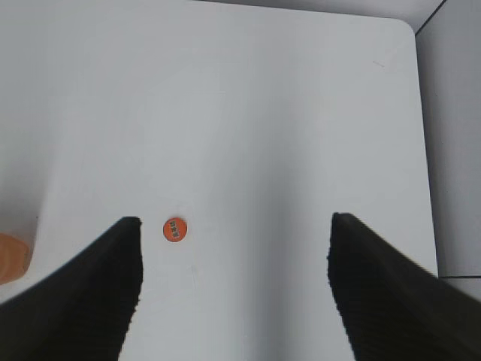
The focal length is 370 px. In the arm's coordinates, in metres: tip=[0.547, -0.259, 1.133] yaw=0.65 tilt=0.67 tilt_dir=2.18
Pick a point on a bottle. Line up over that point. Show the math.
Bottle: at (11, 259)
Going straight down, the gripper lands at: (225, 253)
Gap right in the picture ~ -0.241 m
Gap up in the picture ~ -0.003 m
Picture right, in the arm's axes = (cos(yaw), sin(yaw)) = (cos(0.65), sin(0.65)) = (0.796, 0.605)
Picture up, in the arm's axes = (-sin(yaw), cos(yaw)) = (-0.605, 0.796)
Move = gap right * picture right + gap up * picture up = -0.241 * (0.796, 0.605) + (-0.003) * (-0.605, 0.796) = (-0.190, -0.148) m
Goal = tip + move = (0.547, -0.259) + (-0.190, -0.148) = (0.357, -0.407) m
Distance to move = sqrt((-0.190)**2 + (-0.148)**2) = 0.241 m
Lined up already (within 0.02 m)? 0.241 >= 0.02, so no
